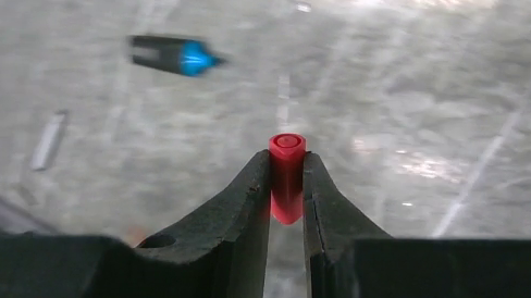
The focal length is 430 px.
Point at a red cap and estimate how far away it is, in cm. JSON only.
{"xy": [287, 146], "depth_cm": 14.1}
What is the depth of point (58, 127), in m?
0.441
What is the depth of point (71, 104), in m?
0.427
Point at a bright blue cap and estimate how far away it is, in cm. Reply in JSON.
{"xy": [196, 59], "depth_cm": 30.9}
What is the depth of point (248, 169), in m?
0.123
